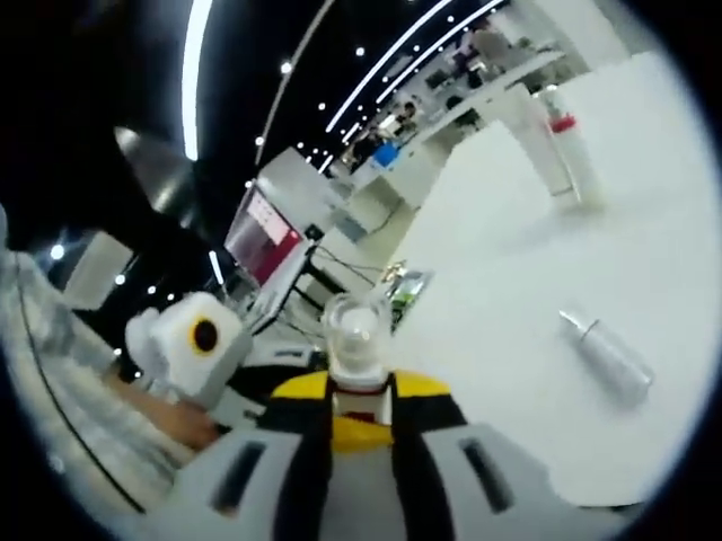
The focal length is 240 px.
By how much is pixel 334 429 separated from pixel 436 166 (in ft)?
9.263

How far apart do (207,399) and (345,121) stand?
6.004 m

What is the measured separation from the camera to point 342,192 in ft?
13.053

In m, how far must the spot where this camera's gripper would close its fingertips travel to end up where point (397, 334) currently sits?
0.264

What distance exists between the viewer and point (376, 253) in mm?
3236

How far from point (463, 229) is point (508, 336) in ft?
0.932

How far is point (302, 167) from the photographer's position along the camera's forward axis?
14.601 ft

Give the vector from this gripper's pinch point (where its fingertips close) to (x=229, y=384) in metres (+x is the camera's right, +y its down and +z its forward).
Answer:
(-0.111, 0.032, 0.015)

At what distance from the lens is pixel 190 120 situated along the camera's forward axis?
147.1 cm

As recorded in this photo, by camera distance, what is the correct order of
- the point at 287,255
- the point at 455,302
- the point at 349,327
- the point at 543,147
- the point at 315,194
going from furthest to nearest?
the point at 315,194, the point at 287,255, the point at 455,302, the point at 543,147, the point at 349,327

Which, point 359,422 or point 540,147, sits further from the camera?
point 540,147

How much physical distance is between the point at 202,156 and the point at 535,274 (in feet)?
12.685

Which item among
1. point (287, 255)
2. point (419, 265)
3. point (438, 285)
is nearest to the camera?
point (438, 285)

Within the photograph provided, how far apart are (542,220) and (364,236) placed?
4148 millimetres

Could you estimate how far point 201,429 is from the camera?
12.3 centimetres

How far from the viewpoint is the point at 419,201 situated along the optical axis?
3.039m

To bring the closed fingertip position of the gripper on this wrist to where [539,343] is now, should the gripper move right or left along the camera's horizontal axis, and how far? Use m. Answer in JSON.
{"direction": "right", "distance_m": 0.165}

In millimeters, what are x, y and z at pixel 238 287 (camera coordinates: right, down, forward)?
(-2601, 406, 4512)

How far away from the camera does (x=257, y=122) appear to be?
3051mm

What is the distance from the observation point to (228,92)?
1982 millimetres

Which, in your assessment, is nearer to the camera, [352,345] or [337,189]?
[352,345]

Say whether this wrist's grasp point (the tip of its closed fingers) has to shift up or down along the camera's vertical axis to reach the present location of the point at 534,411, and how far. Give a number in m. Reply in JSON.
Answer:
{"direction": "down", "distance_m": 0.068}

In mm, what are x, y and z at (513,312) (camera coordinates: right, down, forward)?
(175, 51, 228)

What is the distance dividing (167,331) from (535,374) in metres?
0.293

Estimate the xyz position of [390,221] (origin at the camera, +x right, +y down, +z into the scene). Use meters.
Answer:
(0.475, -0.769, 3.765)

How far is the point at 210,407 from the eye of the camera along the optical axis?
0.119 meters

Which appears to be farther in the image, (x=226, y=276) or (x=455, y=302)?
(x=226, y=276)
